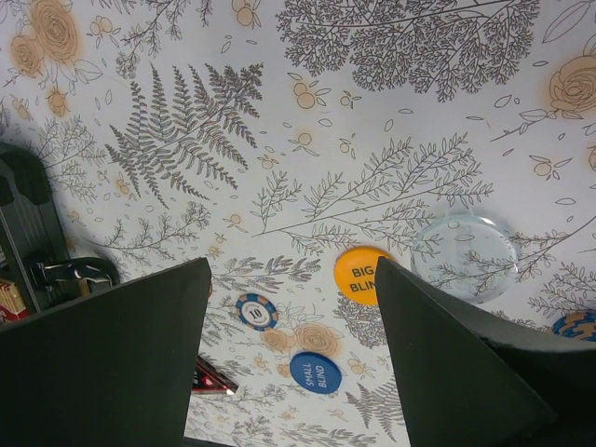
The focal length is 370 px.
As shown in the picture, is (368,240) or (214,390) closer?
(368,240)

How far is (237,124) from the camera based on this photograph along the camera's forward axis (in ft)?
0.81

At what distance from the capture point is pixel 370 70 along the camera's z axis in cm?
20.5

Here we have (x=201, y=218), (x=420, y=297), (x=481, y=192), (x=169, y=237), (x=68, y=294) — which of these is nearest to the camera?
(x=420, y=297)

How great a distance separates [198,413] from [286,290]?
0.25 meters

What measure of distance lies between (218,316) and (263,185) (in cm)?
15.0

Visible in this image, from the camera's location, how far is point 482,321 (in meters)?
0.08

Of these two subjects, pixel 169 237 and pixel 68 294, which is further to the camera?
pixel 68 294

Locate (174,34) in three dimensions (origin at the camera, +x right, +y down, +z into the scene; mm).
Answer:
(-79, -122, 233)

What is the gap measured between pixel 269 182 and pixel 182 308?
14.9cm

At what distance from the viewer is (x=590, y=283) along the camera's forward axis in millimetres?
217

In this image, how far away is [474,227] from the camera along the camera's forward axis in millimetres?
223

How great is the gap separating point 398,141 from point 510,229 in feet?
0.28

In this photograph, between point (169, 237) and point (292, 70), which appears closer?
point (292, 70)

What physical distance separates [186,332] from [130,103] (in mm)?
209

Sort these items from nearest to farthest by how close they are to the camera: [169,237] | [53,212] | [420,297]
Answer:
1. [420,297]
2. [169,237]
3. [53,212]

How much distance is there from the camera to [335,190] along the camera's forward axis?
246 mm

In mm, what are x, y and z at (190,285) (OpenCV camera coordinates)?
(-38, 22, 131)

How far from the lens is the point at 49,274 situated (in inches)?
13.10

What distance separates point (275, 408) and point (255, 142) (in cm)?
28.3

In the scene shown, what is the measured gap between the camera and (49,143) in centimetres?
31.7

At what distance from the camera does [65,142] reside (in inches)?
12.18

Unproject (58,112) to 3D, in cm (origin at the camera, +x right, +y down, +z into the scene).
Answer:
(-19.5, -9.2, 29.6)
